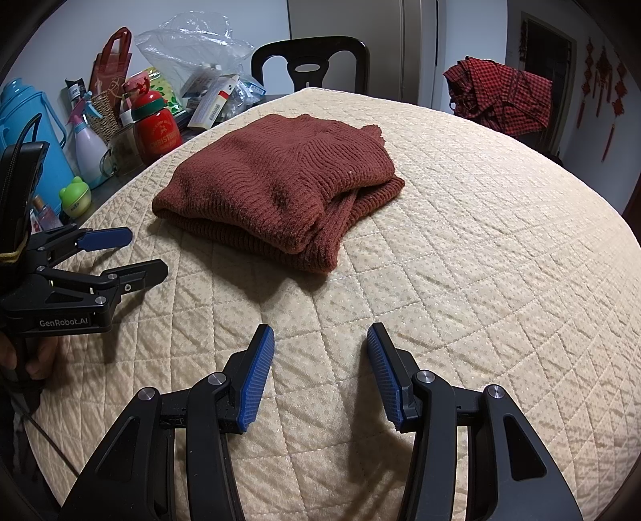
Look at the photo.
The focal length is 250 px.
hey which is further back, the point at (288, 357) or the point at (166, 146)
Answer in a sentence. The point at (166, 146) lies farther out.
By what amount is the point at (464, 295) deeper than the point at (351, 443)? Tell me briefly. Something like 4.4 centimetres.
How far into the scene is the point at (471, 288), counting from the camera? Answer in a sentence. The point at (471, 288) sits about 13.7 centimetres away.
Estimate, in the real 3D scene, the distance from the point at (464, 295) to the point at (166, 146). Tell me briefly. Best guess: 44.7 centimetres.
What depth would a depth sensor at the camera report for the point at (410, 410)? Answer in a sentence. The camera is 6.6 centimetres from the point at (410, 410).
